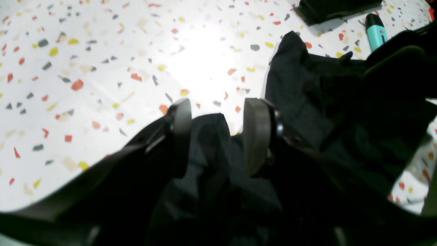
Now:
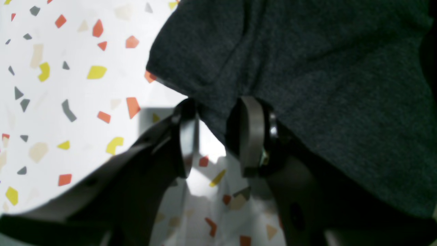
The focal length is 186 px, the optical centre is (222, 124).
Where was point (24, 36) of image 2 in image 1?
out of view
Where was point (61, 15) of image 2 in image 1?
out of view
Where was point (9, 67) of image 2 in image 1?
out of view
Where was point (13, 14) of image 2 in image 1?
out of view
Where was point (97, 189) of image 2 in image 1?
on the gripper
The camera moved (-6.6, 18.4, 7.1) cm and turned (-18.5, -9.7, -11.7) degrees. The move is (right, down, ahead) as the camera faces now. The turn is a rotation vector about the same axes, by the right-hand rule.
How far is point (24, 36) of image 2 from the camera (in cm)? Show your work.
In image 1: out of view, so can't triangulate
Depth by eye ~ 11.2 cm
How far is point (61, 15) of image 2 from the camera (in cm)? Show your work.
In image 1: out of view, so can't triangulate
Depth by eye ~ 11.3 cm
